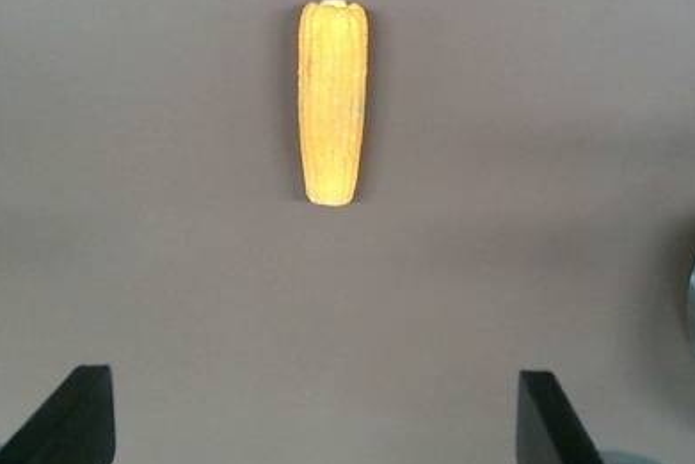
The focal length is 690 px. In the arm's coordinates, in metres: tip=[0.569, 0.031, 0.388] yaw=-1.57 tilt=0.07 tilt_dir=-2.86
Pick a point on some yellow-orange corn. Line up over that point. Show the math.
Yellow-orange corn: pixel (333, 104)
Going straight down, the gripper lands at: (337, 129)
Offset right in the picture: about -0.003 m
Offset up in the picture: about 0.019 m
Picture right, in the arm's axes = (cos(yaw), sin(yaw)) = (cos(-1.57), sin(-1.57)) = (0.001, -1.000)
Picture up, in the arm's axes = (-sin(yaw), cos(yaw)) = (1.000, 0.001)
Move = offset right * picture right + offset up * picture up = -0.003 * (0.001, -1.000) + 0.019 * (1.000, 0.001) = (0.019, 0.003) m
Goal = tip + move = (0.569, 0.031) + (0.019, 0.003) = (0.588, 0.034) m
Length of the move = sqrt(0.019^2 + 0.003^2) = 0.019 m
Lined up already (within 0.02 m)? 0.019 < 0.02, so yes
